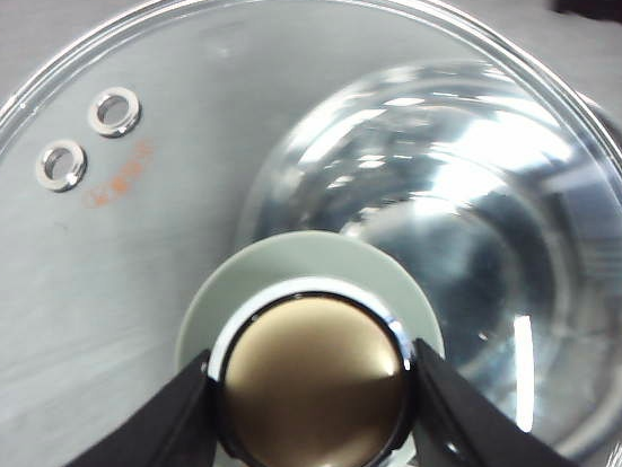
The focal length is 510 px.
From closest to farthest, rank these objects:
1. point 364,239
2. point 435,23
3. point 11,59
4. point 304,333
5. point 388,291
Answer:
point 304,333 < point 388,291 < point 435,23 < point 364,239 < point 11,59

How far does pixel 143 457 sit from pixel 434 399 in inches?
2.01

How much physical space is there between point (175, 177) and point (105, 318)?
123 millimetres

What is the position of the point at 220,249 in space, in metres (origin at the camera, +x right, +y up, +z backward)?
(-0.072, -0.013, -0.410)

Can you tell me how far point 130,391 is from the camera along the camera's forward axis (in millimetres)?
387

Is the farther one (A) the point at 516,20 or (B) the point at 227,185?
(A) the point at 516,20

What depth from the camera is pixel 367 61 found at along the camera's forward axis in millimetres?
447

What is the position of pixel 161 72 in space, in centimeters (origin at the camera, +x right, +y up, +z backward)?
(-12.7, 13.7, -44.2)

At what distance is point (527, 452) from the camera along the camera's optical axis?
0.254 feet

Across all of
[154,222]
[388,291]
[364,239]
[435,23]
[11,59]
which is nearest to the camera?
[388,291]

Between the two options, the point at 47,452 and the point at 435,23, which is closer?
the point at 435,23

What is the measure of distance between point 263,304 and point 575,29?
0.478 meters

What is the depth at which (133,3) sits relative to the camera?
17.98 inches

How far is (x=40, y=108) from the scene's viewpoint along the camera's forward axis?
0.184m

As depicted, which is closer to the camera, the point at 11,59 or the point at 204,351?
the point at 204,351

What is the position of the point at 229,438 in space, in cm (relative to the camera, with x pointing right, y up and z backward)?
(-1.6, -3.9, -9.9)

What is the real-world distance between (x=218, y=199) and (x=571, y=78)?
1.067ft

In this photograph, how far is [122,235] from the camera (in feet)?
1.349

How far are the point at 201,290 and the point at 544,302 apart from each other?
0.930 ft

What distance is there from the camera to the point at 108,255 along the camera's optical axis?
40.8 cm

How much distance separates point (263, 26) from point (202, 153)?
0.128m

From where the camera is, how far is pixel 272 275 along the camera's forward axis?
0.386 ft

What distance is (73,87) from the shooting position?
186 millimetres
